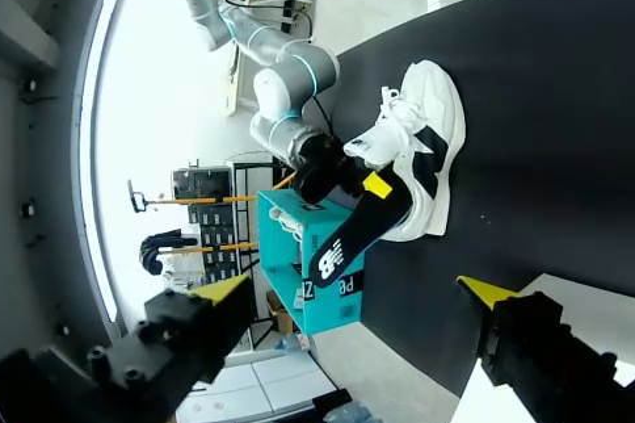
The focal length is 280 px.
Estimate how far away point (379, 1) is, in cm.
169.3
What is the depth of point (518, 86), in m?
0.305
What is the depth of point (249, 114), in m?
3.148
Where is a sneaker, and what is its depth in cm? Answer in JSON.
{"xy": [417, 134], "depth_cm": 38.8}
